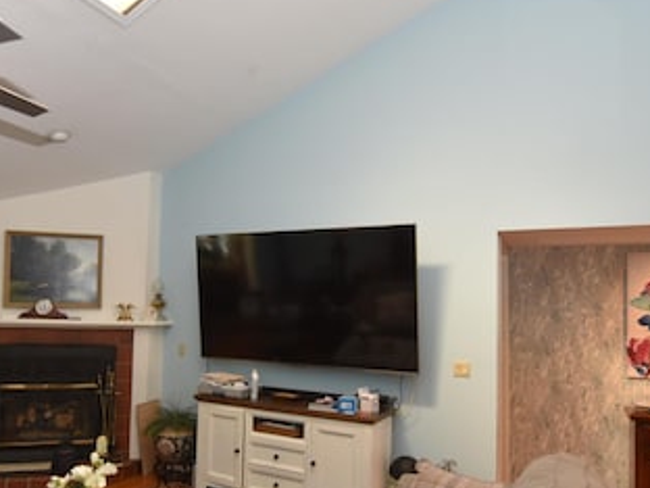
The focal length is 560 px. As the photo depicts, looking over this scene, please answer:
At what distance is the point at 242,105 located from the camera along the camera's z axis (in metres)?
4.36

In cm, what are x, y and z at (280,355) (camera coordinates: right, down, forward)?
(-36, 84, 408)

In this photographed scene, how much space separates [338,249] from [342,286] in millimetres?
262

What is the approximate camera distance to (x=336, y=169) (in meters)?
4.33

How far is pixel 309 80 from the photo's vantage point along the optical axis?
444cm

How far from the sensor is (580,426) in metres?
4.57

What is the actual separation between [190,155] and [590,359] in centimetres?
363

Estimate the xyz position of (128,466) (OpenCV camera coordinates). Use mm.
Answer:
(-1688, 1896, 4426)

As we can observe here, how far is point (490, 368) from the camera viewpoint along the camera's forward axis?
3764 mm

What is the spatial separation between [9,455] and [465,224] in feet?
12.9

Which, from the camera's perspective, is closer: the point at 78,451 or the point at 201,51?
the point at 201,51

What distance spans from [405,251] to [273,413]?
147 cm

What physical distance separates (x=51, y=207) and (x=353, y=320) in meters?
2.75

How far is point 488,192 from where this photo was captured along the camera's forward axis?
3.89 meters

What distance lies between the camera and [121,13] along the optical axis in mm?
2828

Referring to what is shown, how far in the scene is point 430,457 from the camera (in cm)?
385

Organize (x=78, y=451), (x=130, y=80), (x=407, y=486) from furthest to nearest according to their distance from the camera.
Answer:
(x=78, y=451), (x=130, y=80), (x=407, y=486)

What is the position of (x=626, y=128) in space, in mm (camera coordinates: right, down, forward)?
(1741, -665, 3642)

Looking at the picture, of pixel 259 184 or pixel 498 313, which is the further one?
pixel 259 184

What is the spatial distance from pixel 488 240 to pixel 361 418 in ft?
4.70

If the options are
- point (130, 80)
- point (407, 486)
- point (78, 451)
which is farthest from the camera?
point (78, 451)

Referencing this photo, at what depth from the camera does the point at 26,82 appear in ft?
9.66
